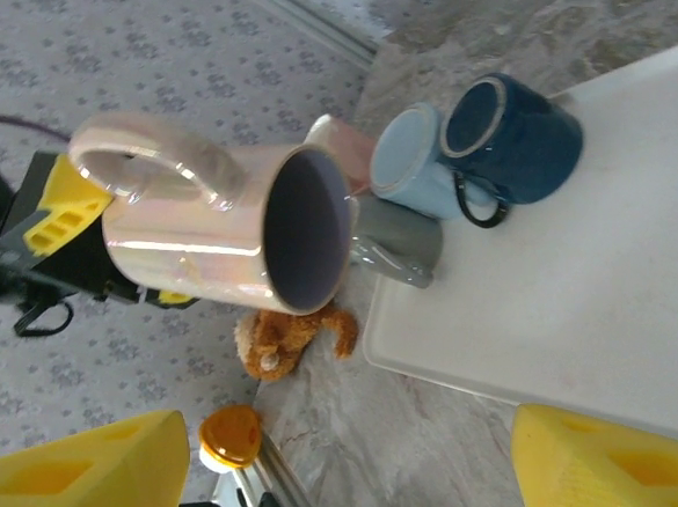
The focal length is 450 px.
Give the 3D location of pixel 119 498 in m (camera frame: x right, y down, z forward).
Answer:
(-0.033, 0.037, 0.068)

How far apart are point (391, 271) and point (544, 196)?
158 millimetres

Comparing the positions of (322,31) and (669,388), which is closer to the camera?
(669,388)

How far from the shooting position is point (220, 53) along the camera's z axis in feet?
2.483

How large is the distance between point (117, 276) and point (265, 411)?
47.2 centimetres

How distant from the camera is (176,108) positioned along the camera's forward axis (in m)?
0.736

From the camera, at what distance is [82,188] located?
0.771 ft

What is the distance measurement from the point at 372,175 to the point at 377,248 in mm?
86

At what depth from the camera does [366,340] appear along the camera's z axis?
53.5cm

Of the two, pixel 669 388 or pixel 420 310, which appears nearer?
pixel 669 388

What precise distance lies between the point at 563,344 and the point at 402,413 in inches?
7.42

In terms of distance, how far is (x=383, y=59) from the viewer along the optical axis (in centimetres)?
78.9

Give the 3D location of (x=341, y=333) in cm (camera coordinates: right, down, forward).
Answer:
(0.3, 10.4, 58.1)

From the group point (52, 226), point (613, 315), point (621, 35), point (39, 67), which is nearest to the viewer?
point (52, 226)

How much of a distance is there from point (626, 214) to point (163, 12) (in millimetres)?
716

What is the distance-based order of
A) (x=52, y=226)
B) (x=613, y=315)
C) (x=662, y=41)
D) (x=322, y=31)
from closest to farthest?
(x=52, y=226)
(x=613, y=315)
(x=662, y=41)
(x=322, y=31)

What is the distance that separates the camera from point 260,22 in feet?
2.556

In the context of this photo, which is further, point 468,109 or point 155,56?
point 155,56

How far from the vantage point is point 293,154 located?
0.216 metres

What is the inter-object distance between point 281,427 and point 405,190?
424 mm

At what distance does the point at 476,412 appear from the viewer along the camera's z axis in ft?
1.239

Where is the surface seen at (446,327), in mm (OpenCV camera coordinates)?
(105, 72, 437)

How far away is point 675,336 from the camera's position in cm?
26.7
